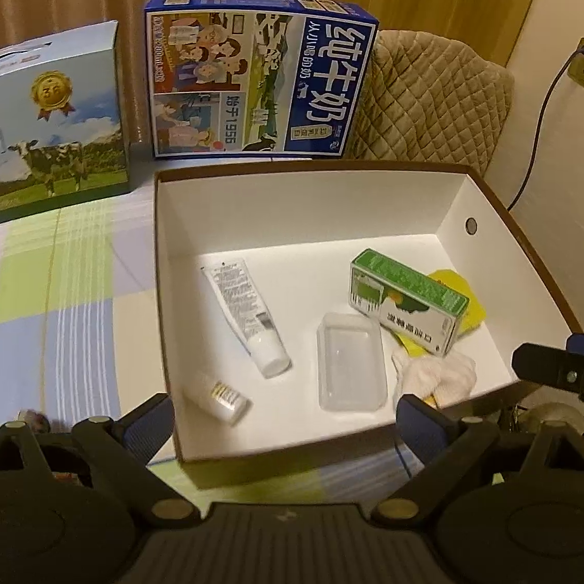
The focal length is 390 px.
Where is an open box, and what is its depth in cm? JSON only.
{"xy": [296, 211], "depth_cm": 38.9}
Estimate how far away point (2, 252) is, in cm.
37.6
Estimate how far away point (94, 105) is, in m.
0.337
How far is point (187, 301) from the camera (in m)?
0.377
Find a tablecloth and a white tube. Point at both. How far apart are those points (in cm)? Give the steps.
Tablecloth: pixel (11, 314), depth ≈ 33.6 cm
White tube: pixel (244, 309), depth ≈ 36.5 cm
Offset in the image plane ≈ 25.3 cm
Depth offset = 36.5 − 33.6 = 2.9 cm
Straight-line distance = √(offset in the image plane² + depth offset²) = √(25.3² + 2.9²) = 25.5 cm
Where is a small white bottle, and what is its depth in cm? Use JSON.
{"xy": [218, 394], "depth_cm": 30.6}
